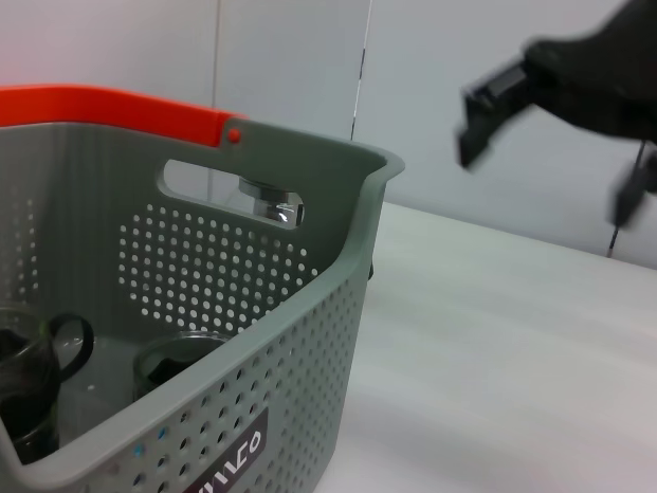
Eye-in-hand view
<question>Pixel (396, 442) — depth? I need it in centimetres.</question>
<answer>That's 42.7 cm.</answer>
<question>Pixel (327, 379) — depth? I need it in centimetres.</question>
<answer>That's 32.8 cm.</answer>
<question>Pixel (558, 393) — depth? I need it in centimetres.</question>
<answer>That's 51.1 cm.</answer>
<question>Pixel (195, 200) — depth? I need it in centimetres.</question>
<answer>That's 44.0 cm.</answer>
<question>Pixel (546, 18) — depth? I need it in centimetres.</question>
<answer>That's 80.8 cm.</answer>
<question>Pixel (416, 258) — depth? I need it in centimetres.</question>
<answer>That's 74.6 cm.</answer>
